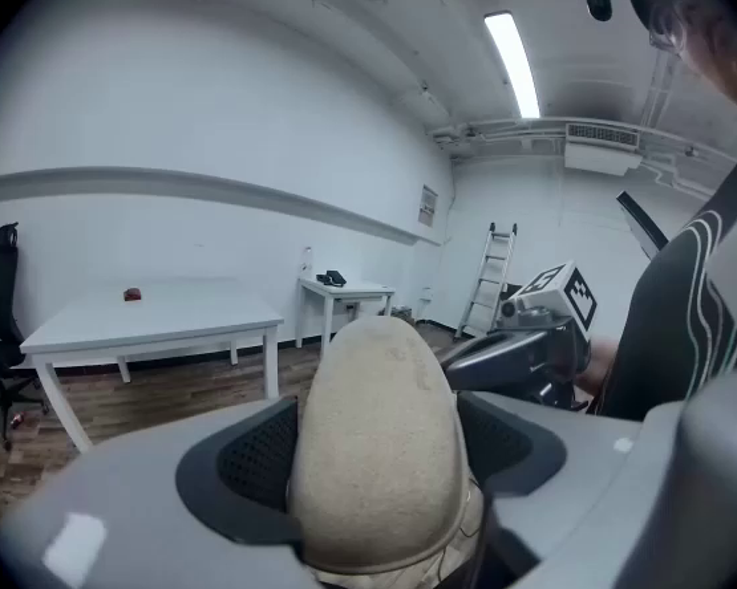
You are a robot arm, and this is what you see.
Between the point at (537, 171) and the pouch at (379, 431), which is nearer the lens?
The pouch at (379, 431), I think.
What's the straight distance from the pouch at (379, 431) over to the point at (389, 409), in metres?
It's about 0.009 m.
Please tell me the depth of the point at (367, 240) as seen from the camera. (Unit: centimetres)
Approximately 196.8 cm.
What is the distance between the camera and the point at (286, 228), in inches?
Roughly 56.6 in.
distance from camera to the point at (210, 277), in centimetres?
The depth is 115.1 cm.
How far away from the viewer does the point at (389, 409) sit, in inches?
That's 2.5 in.
